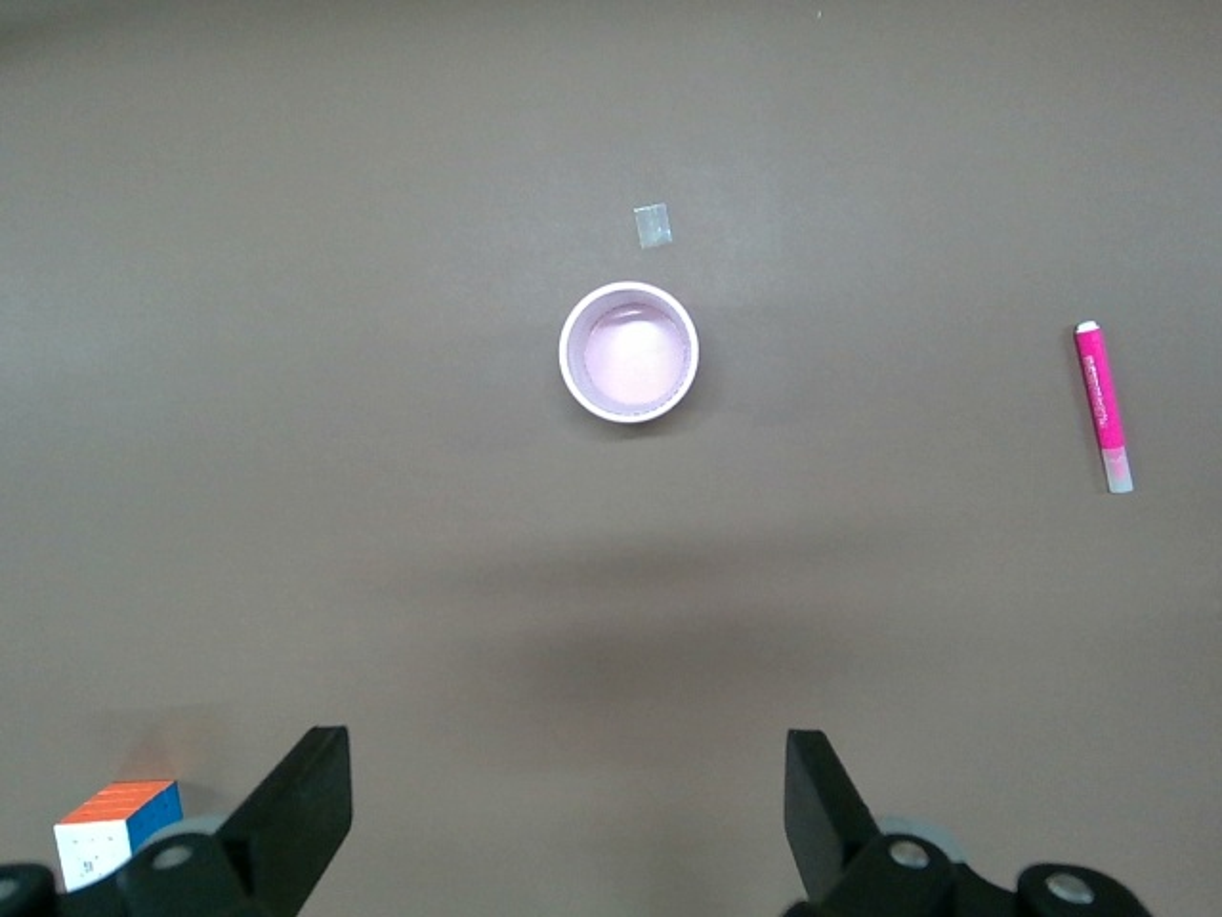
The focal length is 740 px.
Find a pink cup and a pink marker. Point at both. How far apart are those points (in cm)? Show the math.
Pink cup: at (631, 352), depth ≈ 56.8 cm
Pink marker: at (1104, 405), depth ≈ 55.1 cm
Offset in the image plane ≈ 35.8 cm
Depth offset = 56.8 - 55.1 = 1.7 cm
Straight-line distance = √(offset in the image plane² + depth offset²) = √(35.8² + 1.7²) = 35.8 cm
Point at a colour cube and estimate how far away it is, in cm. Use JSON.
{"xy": [113, 826], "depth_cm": 58.0}
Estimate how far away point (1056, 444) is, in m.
0.562
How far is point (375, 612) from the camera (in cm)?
60.7
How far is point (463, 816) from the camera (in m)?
0.624
